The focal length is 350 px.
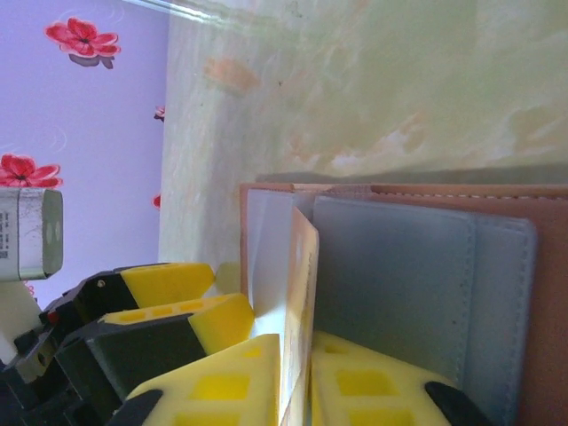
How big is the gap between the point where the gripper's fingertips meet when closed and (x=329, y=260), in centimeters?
3.2

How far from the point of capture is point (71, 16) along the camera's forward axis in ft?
2.074

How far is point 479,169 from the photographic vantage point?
7.3cm

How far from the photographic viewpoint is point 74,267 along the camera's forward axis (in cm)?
60.3

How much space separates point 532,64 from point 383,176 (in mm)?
43

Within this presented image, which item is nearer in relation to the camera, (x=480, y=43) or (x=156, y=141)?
(x=480, y=43)

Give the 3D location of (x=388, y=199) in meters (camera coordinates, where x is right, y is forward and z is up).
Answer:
(0.028, 0.096, 0.004)

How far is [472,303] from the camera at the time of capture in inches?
2.72

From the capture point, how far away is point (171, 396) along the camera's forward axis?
0.203ft

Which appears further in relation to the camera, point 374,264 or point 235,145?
point 235,145

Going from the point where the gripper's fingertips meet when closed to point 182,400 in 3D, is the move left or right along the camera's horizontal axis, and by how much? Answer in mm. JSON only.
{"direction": "left", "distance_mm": 20}

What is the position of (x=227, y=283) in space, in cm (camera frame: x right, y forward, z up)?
(-3.9, 22.7, -4.6)

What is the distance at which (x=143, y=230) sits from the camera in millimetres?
658

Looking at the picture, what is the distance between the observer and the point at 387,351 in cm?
8.9

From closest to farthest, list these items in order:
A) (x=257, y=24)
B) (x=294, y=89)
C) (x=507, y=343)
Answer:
(x=507, y=343), (x=294, y=89), (x=257, y=24)

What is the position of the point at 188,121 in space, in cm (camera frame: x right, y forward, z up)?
(-11.0, 38.8, 10.4)

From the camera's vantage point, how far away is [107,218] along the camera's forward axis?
633 millimetres

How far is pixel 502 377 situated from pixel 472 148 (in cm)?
4.6

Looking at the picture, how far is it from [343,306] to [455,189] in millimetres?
49

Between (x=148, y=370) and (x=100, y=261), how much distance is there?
0.571m

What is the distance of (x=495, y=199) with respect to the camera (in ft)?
0.224

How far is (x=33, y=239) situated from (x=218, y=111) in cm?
16.1

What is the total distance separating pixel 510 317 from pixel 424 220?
2.7 cm

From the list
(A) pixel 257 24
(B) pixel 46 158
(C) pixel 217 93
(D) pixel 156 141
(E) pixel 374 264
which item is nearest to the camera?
(E) pixel 374 264

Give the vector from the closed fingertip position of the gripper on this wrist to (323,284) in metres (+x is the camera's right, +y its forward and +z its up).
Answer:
(0.011, 0.023, 0.013)

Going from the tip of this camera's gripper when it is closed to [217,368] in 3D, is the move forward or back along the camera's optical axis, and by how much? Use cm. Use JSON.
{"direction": "back", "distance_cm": 2.1}

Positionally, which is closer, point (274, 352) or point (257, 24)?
point (274, 352)
